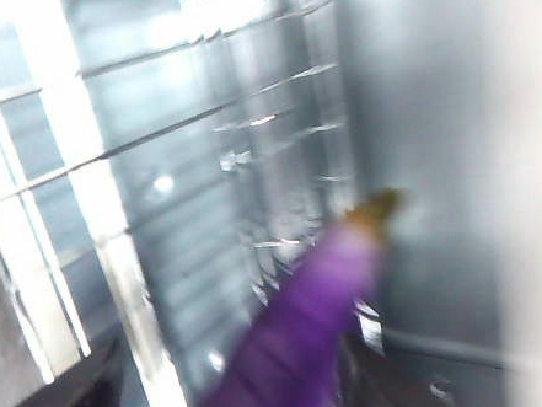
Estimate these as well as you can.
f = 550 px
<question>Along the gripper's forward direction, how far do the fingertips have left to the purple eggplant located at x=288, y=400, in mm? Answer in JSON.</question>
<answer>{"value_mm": 41}</answer>
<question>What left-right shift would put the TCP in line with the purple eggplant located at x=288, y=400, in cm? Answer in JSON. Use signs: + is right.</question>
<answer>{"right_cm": 1.8}</answer>
